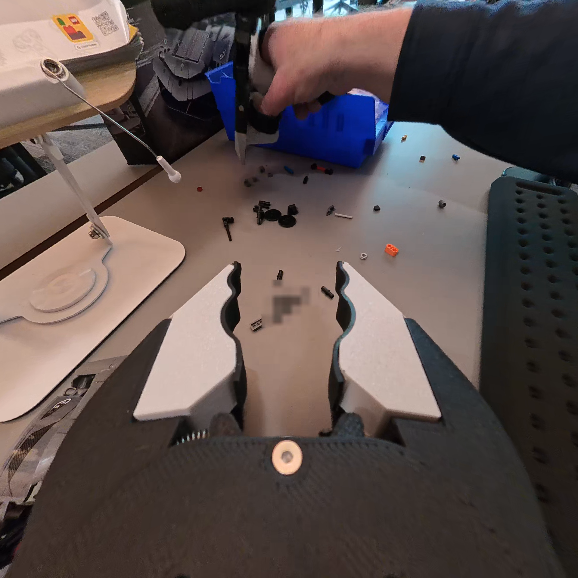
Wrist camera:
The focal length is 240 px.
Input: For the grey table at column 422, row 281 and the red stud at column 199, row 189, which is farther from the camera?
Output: red stud
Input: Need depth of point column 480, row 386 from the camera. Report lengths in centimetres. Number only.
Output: 20.1
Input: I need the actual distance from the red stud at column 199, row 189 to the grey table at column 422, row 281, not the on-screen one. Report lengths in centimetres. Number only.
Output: 34.2
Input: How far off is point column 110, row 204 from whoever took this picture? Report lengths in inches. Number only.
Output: 14.5
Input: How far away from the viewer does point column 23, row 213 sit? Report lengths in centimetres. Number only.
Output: 35.7
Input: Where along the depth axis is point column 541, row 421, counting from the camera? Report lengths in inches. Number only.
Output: 6.7
